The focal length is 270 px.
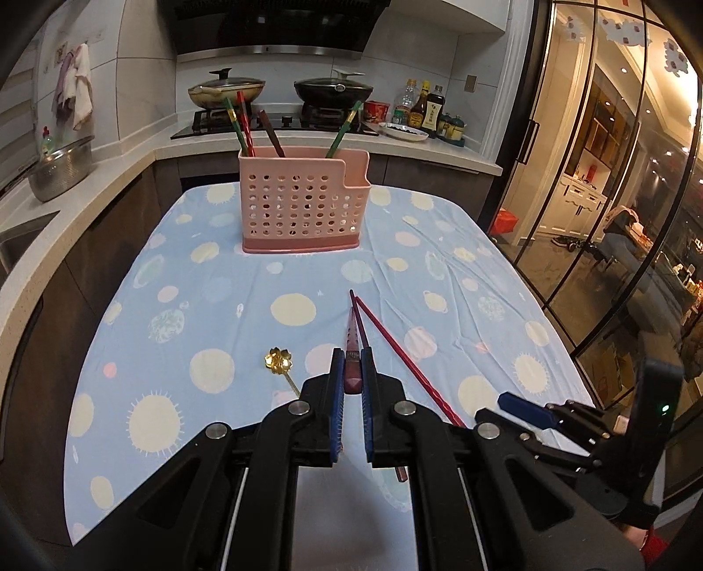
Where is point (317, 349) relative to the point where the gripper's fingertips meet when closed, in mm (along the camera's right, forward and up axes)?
(-36, 151, -34)

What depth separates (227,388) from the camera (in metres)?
0.23

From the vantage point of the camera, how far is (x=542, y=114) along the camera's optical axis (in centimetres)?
143.9

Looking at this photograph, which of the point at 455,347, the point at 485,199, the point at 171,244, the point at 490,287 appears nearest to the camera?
the point at 455,347

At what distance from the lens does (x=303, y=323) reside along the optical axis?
0.998 feet

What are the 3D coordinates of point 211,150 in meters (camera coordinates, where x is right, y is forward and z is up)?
(-0.433, 0.678, 0.413)

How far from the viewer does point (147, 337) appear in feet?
0.80

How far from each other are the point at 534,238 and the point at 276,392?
10.094 feet

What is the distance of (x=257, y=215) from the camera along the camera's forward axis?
13.59 inches

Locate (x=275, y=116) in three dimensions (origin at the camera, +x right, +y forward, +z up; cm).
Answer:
(-33.5, 98.7, 74.1)

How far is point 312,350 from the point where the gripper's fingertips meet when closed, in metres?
0.16

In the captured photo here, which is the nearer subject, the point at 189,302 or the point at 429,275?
the point at 189,302

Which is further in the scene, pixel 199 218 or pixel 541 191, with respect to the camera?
pixel 541 191

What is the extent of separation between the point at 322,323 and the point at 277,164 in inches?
7.92

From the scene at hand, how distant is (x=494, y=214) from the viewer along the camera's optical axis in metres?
1.15

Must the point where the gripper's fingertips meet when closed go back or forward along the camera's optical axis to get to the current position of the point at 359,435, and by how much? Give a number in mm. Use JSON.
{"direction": "forward", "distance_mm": 87}

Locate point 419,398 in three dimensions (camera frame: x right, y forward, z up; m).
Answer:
(0.069, 0.254, -0.116)

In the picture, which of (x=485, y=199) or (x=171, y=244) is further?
(x=485, y=199)

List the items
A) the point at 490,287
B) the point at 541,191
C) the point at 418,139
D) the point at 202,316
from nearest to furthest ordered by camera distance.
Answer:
the point at 202,316 → the point at 490,287 → the point at 418,139 → the point at 541,191

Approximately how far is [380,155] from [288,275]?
0.67m

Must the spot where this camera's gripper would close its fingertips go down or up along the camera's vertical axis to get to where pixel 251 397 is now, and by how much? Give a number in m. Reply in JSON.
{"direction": "down", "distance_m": 0.071}

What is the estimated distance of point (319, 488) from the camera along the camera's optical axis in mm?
176

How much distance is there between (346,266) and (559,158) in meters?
2.35

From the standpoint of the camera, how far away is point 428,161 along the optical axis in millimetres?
890

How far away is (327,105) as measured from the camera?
0.88m

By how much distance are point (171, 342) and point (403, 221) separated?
1.503 feet

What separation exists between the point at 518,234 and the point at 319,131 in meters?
2.08
